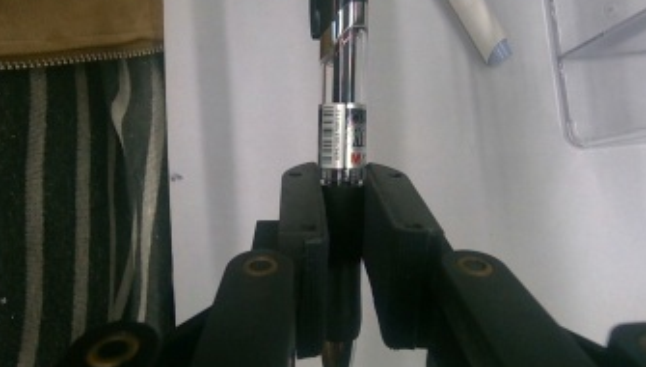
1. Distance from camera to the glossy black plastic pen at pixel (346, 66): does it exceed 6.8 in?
Nope.
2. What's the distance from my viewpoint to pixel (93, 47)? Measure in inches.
7.4 in.
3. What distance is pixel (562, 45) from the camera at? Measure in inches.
8.0 in.
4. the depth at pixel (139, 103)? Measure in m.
0.218 m.
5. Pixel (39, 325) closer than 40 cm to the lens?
Yep.
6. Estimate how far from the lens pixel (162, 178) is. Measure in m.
0.195 m.
